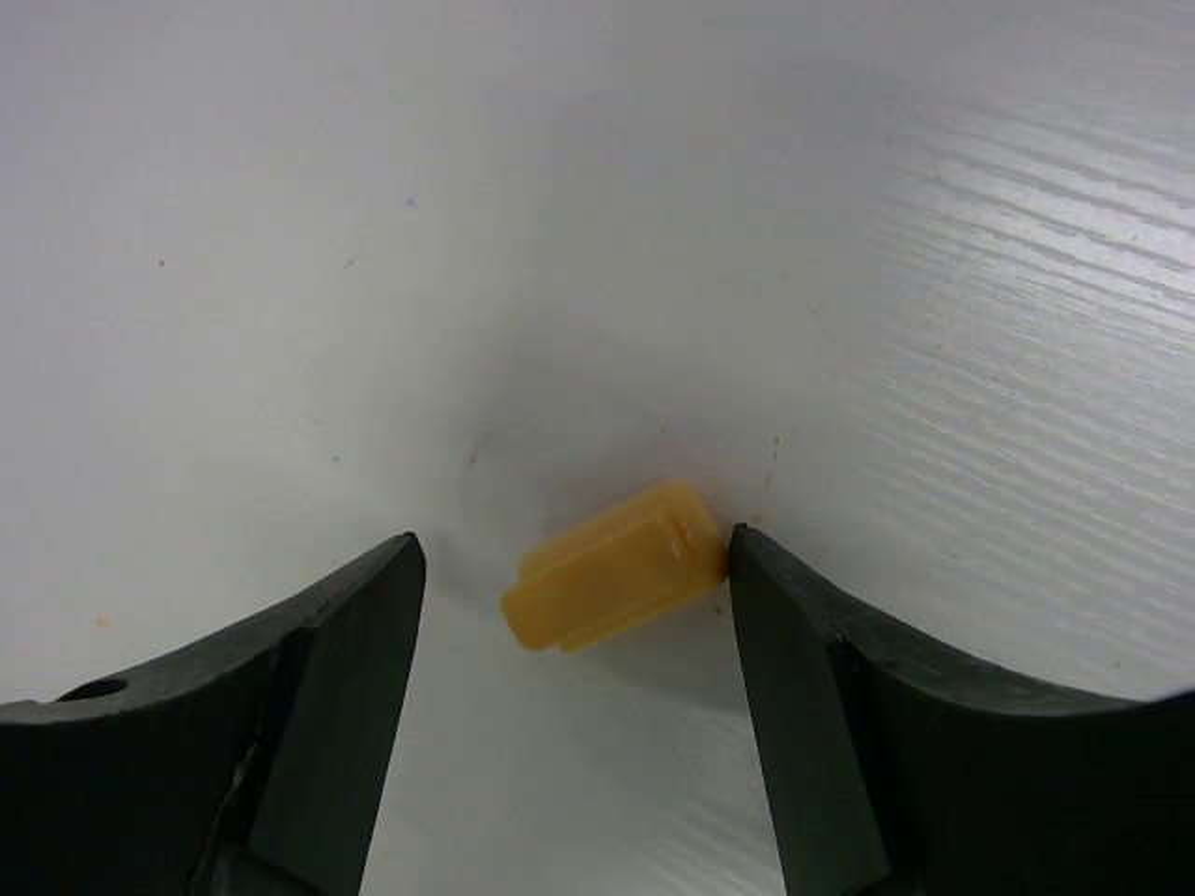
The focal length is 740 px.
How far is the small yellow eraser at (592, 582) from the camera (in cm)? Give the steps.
True size ~ 4.7 cm
Opposite edges: (508, 624), (714, 522)
Size in the image = sqrt((714 - 508)**2 + (624 - 522)**2) = 230 px
Depth = focal length * true size / size in the image = 740 * 4.7 / 230 = 15.1 cm
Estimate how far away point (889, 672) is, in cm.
7.8
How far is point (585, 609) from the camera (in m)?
0.149
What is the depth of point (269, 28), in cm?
17.5
